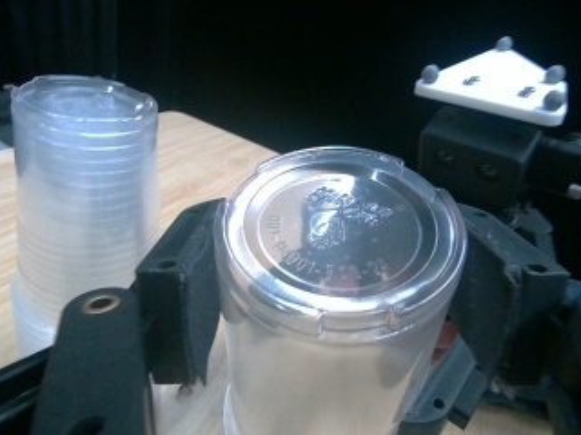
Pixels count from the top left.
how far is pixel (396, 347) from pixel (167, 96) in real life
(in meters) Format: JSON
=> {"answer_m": 1.450}
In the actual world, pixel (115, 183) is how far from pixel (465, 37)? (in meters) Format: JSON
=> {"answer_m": 0.878}
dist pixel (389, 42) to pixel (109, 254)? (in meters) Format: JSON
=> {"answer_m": 0.907}
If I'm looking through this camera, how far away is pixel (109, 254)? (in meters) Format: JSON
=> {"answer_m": 0.161}
